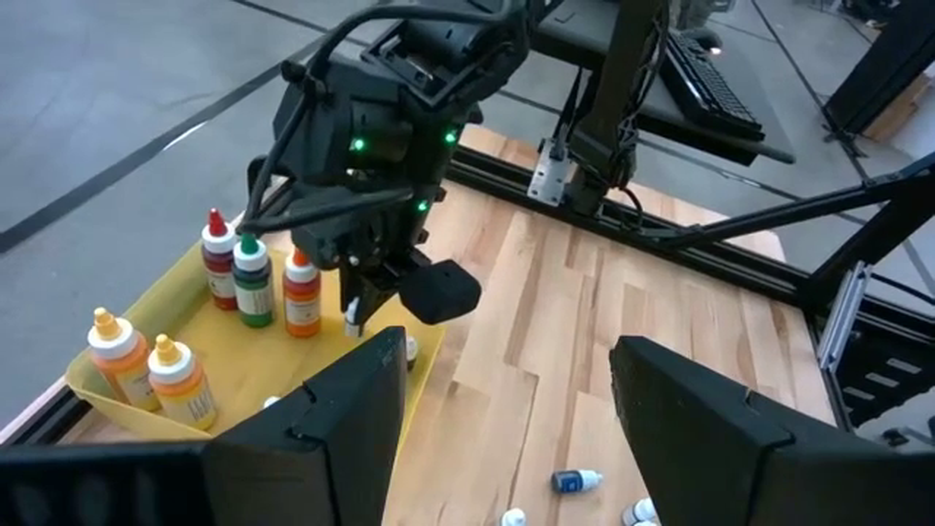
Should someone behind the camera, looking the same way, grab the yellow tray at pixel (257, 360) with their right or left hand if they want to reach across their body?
right
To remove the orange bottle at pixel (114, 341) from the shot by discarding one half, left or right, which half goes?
left
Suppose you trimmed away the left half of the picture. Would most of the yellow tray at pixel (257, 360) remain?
no
